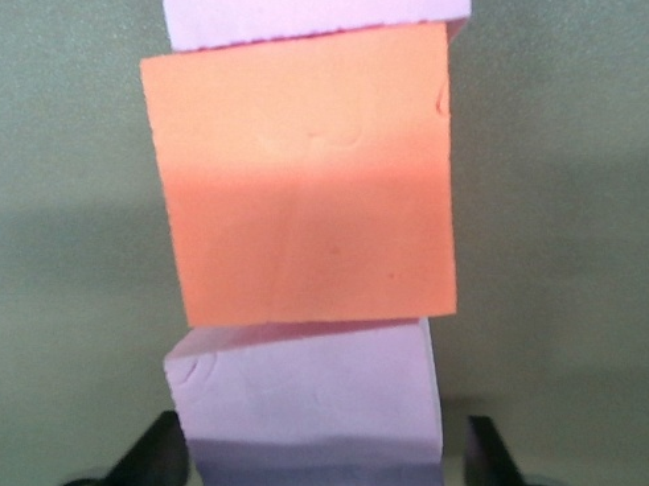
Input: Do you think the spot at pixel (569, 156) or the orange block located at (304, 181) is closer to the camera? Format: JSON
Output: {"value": "orange block located at (304, 181)"}
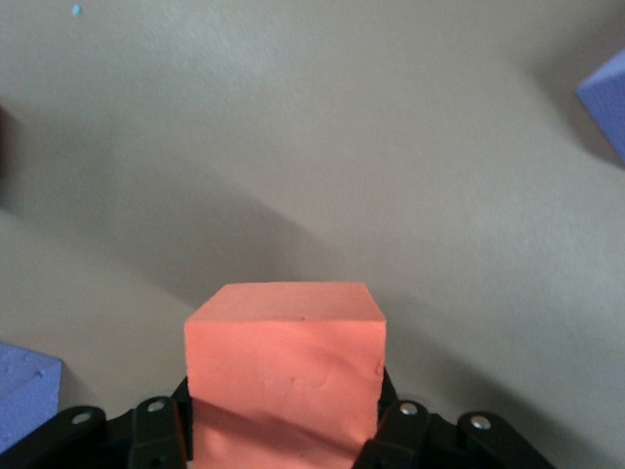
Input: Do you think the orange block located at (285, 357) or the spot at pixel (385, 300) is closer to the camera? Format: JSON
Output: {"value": "orange block located at (285, 357)"}
